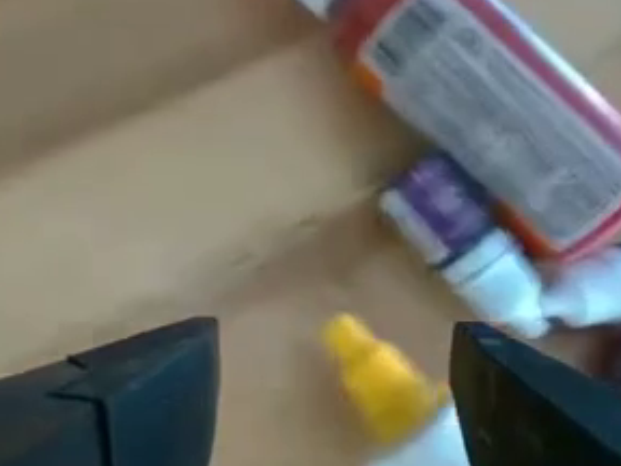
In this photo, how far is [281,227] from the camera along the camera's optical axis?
163 mm

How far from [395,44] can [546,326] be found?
0.076 m

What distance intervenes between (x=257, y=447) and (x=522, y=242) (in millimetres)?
77

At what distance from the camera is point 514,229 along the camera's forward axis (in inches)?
6.51

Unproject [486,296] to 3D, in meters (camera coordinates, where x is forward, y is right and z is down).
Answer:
(0.160, 0.040, 0.014)

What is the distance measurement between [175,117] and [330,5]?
1.79 inches

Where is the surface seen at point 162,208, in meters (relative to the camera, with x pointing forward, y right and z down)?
(0.157, -0.033, -0.006)

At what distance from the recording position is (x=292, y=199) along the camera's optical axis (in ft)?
0.543

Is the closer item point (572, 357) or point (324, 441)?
point (324, 441)

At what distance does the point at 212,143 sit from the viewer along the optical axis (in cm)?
16.5

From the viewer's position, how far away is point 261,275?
15.8cm

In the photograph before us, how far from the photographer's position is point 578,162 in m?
0.157

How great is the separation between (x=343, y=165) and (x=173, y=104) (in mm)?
44

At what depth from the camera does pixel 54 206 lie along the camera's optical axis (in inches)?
5.90

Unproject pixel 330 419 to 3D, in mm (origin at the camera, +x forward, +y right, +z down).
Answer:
(152, 4, 40)

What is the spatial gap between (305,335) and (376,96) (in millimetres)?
65

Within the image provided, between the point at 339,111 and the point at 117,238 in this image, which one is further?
the point at 339,111

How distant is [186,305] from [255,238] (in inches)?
0.87

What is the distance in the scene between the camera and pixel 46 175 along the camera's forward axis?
0.497ft

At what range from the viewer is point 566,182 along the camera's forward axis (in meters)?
0.159
